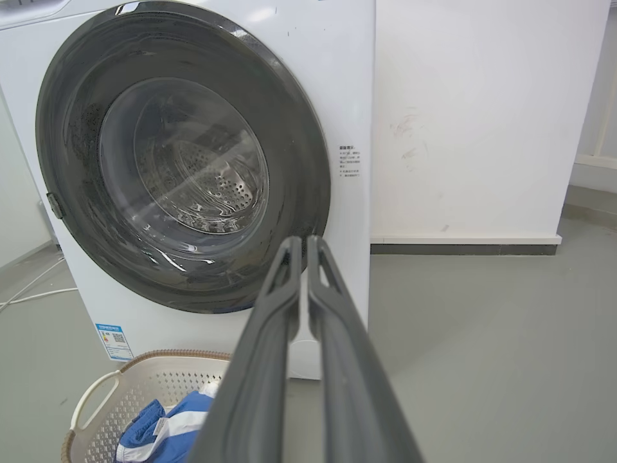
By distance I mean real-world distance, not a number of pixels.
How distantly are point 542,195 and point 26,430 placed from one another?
1.509 m

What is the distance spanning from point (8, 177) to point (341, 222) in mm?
1335

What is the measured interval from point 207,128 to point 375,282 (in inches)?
29.08

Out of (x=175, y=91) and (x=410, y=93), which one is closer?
(x=175, y=91)

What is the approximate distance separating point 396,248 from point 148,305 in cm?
85.4

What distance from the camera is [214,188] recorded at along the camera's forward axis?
0.564 m

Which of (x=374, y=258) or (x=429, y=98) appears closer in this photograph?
(x=429, y=98)

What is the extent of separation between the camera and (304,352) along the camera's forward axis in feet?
2.063

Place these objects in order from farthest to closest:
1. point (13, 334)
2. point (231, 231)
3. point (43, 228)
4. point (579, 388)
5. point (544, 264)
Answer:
point (43, 228) > point (544, 264) > point (13, 334) > point (579, 388) > point (231, 231)

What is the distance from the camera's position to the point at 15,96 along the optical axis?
1.585ft

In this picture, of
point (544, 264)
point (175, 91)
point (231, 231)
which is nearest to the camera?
point (175, 91)

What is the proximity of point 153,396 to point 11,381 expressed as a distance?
446mm

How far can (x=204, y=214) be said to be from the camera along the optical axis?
590mm

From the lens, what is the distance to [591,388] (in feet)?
2.124

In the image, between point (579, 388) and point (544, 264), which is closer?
point (579, 388)

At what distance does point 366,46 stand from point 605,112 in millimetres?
1452

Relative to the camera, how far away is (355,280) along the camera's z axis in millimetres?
550

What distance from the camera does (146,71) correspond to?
1.426ft

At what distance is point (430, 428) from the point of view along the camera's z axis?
1.980ft

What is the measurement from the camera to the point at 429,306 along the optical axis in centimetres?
92.2

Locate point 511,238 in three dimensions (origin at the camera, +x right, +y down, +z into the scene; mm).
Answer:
(698, 25, 1107)

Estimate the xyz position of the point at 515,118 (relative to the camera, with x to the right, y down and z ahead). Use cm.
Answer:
(61.6, -33.7, 94.6)

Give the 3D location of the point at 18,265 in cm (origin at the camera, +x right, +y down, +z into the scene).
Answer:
(-113.7, 13.5, 117.3)
